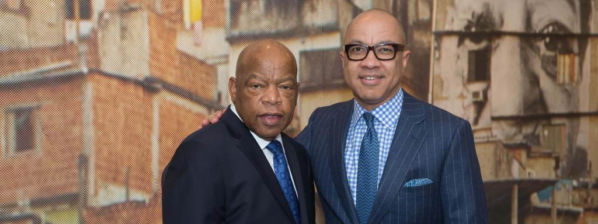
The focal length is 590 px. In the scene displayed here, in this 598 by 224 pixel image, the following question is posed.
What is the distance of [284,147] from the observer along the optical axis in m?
1.81

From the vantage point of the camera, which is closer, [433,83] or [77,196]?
[77,196]

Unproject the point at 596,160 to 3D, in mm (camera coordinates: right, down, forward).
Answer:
(2159, 350, 4305)

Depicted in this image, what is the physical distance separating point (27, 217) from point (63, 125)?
429 mm

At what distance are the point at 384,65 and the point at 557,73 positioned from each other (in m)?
2.60

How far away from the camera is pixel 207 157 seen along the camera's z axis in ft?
5.02

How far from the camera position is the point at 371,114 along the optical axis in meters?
2.05

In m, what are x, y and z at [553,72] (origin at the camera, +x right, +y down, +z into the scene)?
(1.76, -0.27, 4.11)

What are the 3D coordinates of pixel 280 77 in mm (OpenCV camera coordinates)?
(-52, -94, 1627)

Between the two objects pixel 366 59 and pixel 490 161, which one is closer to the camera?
pixel 366 59

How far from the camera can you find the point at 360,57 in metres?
2.02

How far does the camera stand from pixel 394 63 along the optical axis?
2021 millimetres

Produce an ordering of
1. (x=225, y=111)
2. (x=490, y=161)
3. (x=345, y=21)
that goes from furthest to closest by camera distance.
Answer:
(x=490, y=161), (x=345, y=21), (x=225, y=111)

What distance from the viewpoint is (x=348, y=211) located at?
1.99 meters

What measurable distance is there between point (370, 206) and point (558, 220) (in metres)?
2.77

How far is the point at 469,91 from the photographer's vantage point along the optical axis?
3809mm

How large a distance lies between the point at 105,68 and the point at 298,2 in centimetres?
107

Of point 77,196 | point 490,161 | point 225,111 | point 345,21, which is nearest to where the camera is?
point 225,111

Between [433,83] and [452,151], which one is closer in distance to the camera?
[452,151]

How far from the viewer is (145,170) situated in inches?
112

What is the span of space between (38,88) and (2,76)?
6.2 inches

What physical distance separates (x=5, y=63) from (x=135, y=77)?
21.6 inches

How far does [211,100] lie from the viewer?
9.93 feet
